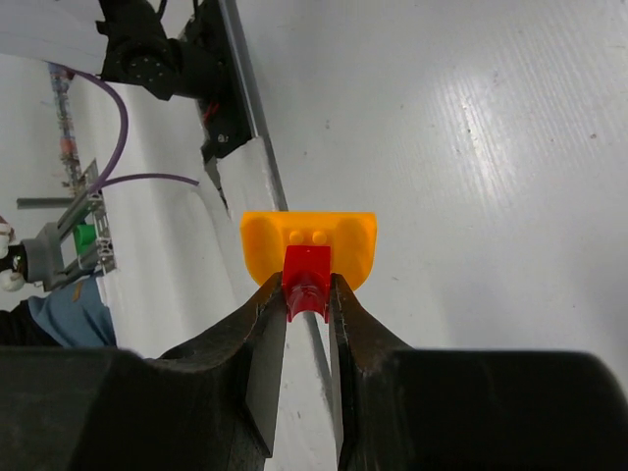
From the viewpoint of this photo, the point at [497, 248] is 282 millimeters away.
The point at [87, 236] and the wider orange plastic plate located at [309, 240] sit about 888 millimeters from each other.
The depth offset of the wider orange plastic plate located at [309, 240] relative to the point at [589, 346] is -110 millimeters.
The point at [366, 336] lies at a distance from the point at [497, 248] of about 230 millimeters.
